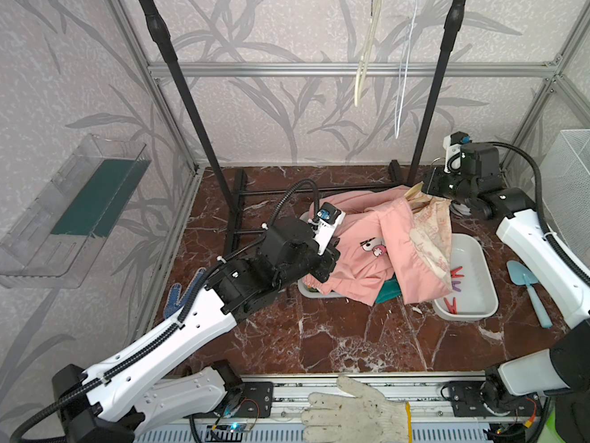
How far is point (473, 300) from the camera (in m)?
0.902
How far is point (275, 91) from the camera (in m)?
1.037
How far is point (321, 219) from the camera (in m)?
0.586
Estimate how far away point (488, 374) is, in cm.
69.4
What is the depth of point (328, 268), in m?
0.608
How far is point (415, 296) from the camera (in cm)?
76.6
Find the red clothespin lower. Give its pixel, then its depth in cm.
(451, 307), 88.2 cm
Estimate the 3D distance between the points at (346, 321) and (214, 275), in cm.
48.1
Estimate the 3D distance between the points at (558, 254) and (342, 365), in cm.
55.2
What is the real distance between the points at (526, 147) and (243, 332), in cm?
109.4
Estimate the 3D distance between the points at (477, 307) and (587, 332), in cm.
50.2
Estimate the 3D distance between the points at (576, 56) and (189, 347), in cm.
114.9
